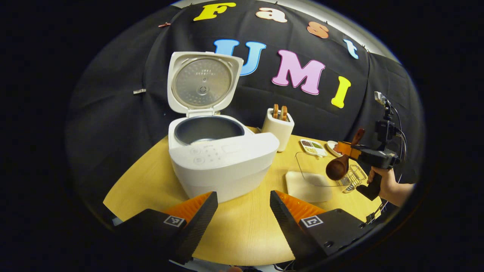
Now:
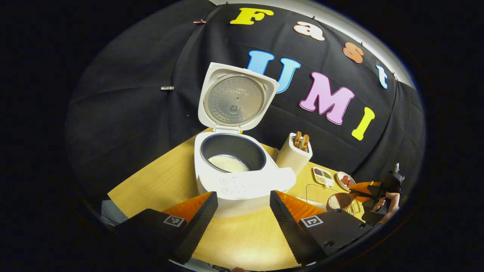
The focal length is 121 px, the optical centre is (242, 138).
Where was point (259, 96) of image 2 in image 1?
[226, 73]
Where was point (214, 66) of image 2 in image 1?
[177, 54]
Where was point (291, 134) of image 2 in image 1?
[269, 109]
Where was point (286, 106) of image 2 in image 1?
[259, 85]
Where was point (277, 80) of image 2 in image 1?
[245, 62]
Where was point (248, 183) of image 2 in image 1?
[223, 149]
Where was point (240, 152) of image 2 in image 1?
[218, 132]
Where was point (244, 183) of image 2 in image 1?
[217, 151]
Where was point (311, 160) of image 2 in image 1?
[295, 132]
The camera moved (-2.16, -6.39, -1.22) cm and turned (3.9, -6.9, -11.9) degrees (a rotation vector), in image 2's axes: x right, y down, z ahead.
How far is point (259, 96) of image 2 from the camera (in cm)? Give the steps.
Match in image 1: (226, 73)
Lens distortion: too large to triangulate
Depth ≈ 38.4 cm
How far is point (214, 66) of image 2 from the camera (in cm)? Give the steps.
Match in image 1: (177, 54)
Lens distortion: too large to triangulate
Depth ≈ 26.8 cm
